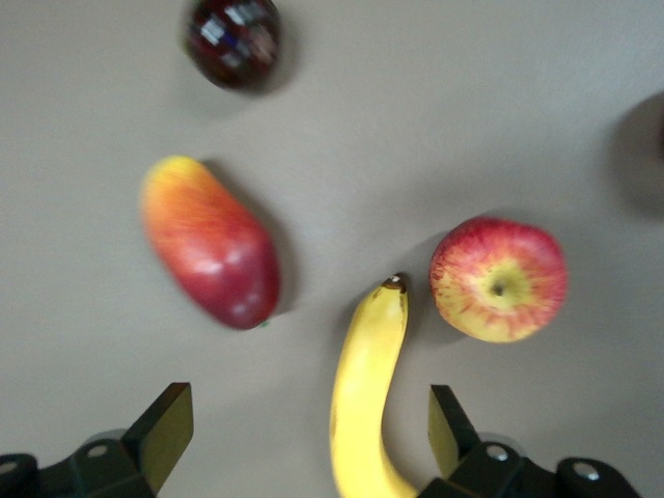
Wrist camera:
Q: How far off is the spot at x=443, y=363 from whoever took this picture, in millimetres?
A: Roughly 286 millimetres.
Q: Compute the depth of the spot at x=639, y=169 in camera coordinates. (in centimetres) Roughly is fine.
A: About 26 centimetres from the camera.
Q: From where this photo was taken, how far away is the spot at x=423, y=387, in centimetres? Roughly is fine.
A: It's roughly 29 centimetres from the lens.
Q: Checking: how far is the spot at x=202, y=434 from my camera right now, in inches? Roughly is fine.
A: 12 inches.
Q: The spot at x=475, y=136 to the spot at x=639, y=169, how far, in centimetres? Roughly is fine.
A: It comes to 11 centimetres.
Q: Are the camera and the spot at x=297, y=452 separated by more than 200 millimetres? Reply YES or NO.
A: YES
